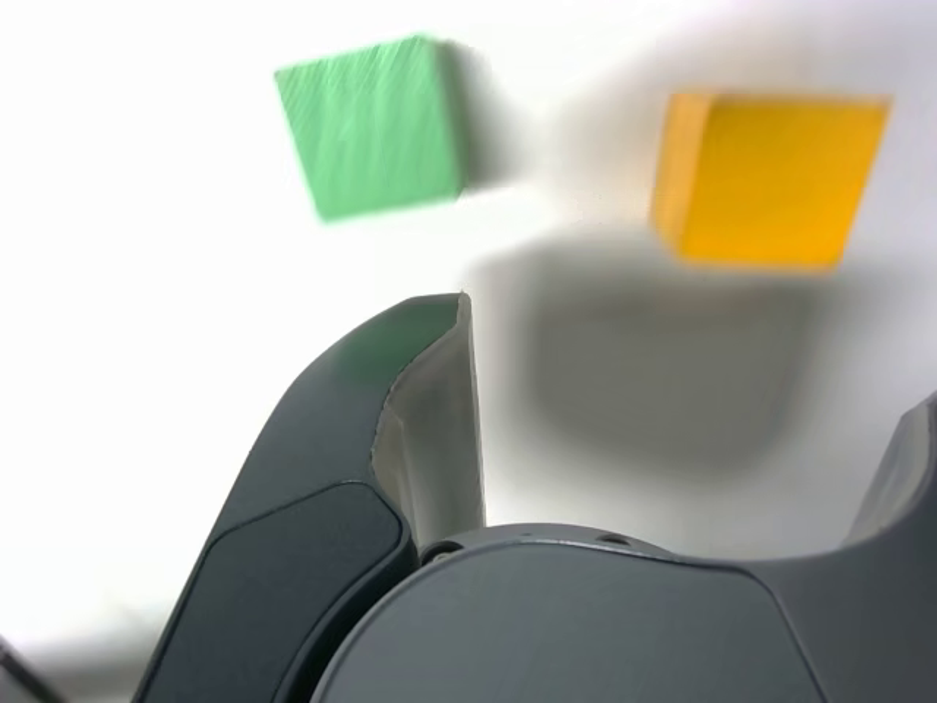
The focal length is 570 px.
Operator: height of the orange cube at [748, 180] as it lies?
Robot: roughly 1.6 inches
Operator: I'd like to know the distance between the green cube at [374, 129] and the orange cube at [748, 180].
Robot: roughly 3.6 inches
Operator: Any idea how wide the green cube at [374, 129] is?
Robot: roughly 1.6 inches
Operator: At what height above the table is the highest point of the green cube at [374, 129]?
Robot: roughly 1.6 inches
